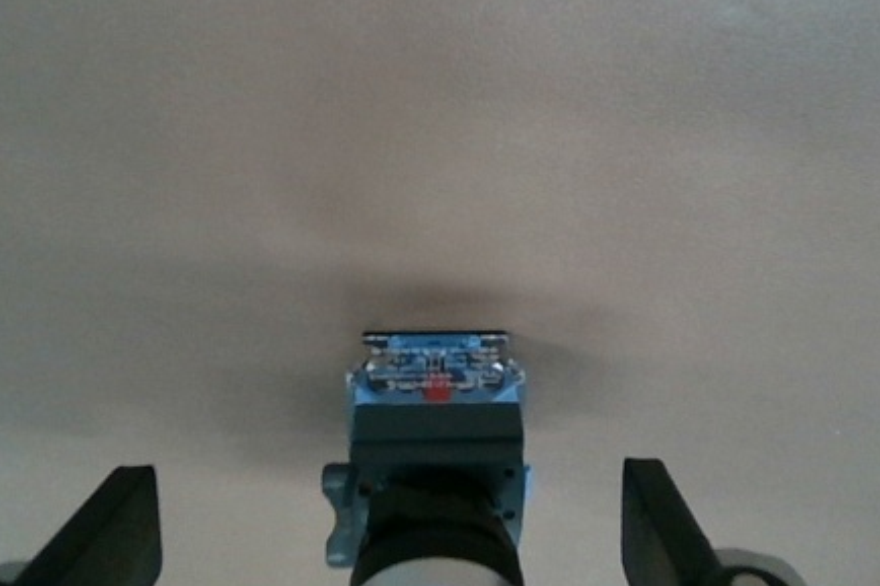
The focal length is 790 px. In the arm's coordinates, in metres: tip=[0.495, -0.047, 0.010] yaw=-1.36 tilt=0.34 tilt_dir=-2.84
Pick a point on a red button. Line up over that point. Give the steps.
Red button: pixel (432, 499)
Going straight down, the gripper lands at: (396, 409)
Offset right in the image ~ 0.008 m
Offset up in the image ~ 0.019 m (measured parallel to the ground, though from here the point appears below the landing spot)
Image right, in the arm's axes = (cos(yaw), sin(yaw)) = (cos(-1.36), sin(-1.36)) = (0.209, -0.978)
Image up, in the arm's axes = (-sin(yaw), cos(yaw)) = (0.978, 0.209)
Move = offset right * image right + offset up * image up = 0.008 * (0.209, -0.978) + 0.019 * (0.978, 0.209) = (0.020, -0.004) m
Goal = tip + move = (0.495, -0.047) + (0.020, -0.004) = (0.515, -0.051) m
Distance to move = sqrt(0.020**2 + (-0.004)**2) = 0.02040 m
Lined up before the move (within 0.02 m)? 0.02040 >= 0.02, so no
